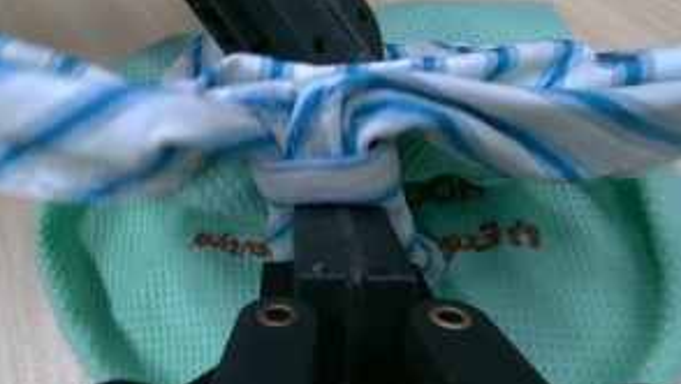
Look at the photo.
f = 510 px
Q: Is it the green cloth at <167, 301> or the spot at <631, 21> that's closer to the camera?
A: the green cloth at <167, 301>
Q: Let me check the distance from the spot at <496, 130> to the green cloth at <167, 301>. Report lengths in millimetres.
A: 98 millimetres
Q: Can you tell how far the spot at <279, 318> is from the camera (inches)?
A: 2.7 inches
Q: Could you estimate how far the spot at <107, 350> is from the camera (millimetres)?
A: 130 millimetres
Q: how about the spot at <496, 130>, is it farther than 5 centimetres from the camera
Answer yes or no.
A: yes
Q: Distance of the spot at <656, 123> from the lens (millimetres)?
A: 79 millimetres
